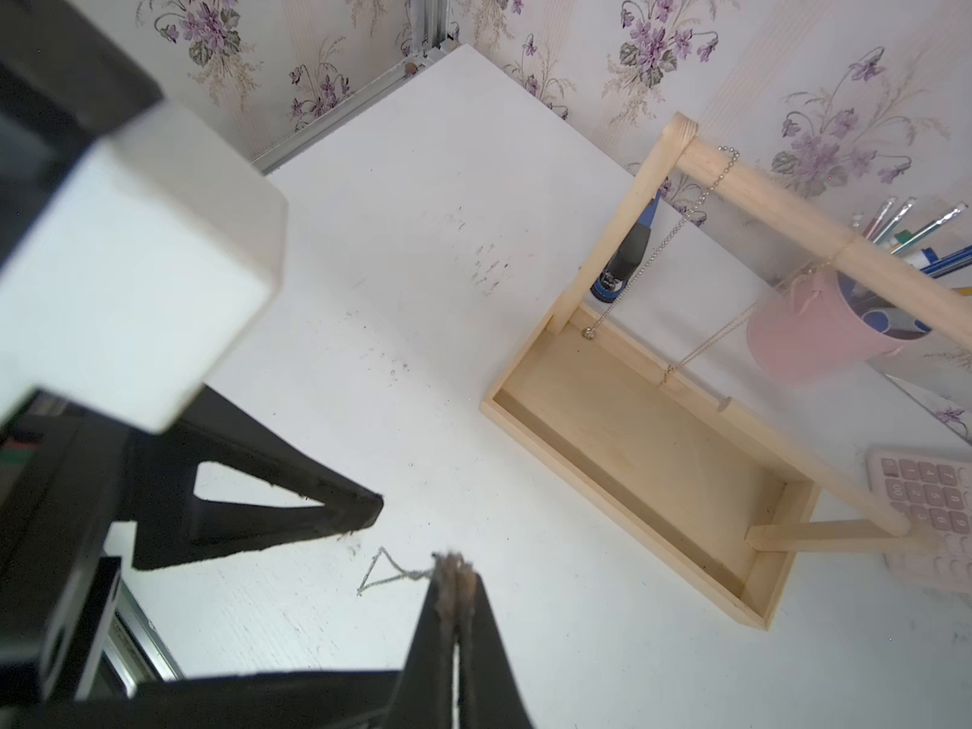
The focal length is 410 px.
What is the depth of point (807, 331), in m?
0.406
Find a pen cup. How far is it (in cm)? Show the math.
Location: (808, 335)
Endpoints: (803, 277), (834, 370)
Span in the image = √((834 - 803)² + (370 - 277)²) = 98 px
Real span ≈ 9.5 cm
Distance from the camera = focal length · real span / span in the image = 410 · 9.5 / 98 = 39.7 cm
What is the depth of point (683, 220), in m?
0.520
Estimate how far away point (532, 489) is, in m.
0.404
